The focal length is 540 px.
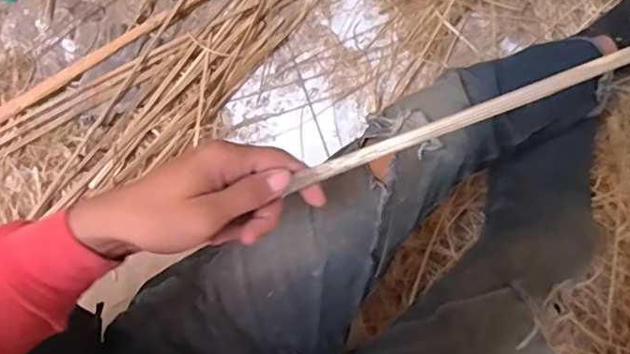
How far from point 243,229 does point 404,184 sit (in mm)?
234

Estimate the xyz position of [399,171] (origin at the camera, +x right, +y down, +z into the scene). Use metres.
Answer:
(0.087, -0.006, 0.561)

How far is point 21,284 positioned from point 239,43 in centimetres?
67.6

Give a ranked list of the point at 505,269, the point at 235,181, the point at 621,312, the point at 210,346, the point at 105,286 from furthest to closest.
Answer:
the point at 621,312 > the point at 105,286 > the point at 505,269 > the point at 210,346 > the point at 235,181

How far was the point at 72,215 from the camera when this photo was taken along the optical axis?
1.166 feet

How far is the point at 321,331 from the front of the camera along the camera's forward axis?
554mm

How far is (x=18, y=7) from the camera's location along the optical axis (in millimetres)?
984

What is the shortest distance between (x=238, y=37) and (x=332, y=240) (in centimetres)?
55.8

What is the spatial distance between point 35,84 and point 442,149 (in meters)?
0.732

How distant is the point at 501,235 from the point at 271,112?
474 millimetres

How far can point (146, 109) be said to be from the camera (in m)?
0.921

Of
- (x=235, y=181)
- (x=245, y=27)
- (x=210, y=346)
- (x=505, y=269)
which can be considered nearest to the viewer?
(x=235, y=181)

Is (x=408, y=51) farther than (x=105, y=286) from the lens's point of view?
Yes

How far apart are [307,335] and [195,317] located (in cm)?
11.1

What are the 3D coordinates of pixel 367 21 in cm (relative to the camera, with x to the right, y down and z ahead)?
(9.9, -29.6, 101.2)

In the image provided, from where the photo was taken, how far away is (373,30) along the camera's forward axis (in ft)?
3.307

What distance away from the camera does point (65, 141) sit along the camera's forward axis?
0.901 metres

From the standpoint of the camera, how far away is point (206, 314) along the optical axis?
20.16 inches

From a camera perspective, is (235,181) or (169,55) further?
(169,55)

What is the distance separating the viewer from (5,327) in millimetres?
377

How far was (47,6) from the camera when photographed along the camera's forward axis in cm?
98.6

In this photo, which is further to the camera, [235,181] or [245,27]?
[245,27]

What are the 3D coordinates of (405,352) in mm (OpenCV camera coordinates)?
(93, 181, 573)
